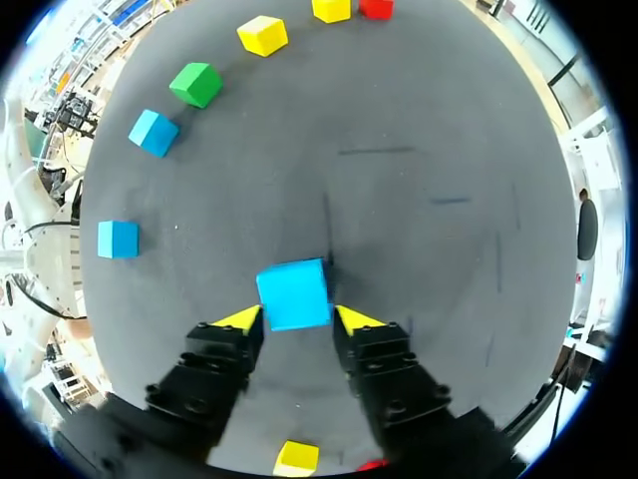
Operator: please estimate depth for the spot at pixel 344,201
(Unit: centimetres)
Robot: around 12.3 centimetres
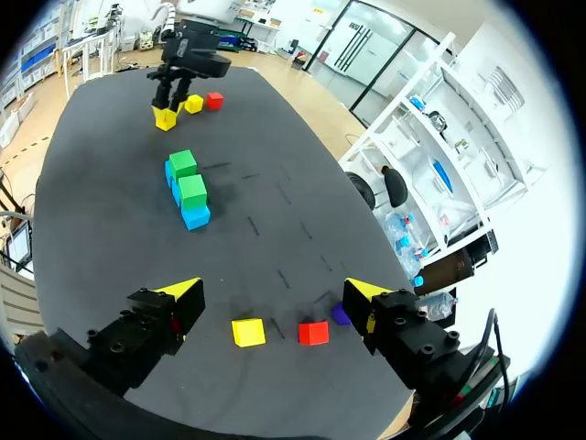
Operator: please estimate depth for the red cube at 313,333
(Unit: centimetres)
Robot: around 21.0 centimetres
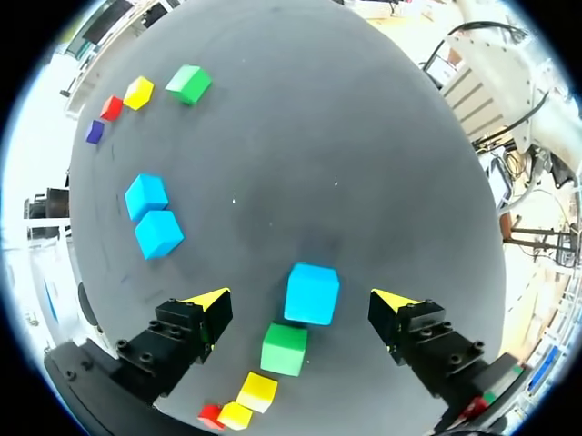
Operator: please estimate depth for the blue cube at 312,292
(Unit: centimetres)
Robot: around 10.6 centimetres
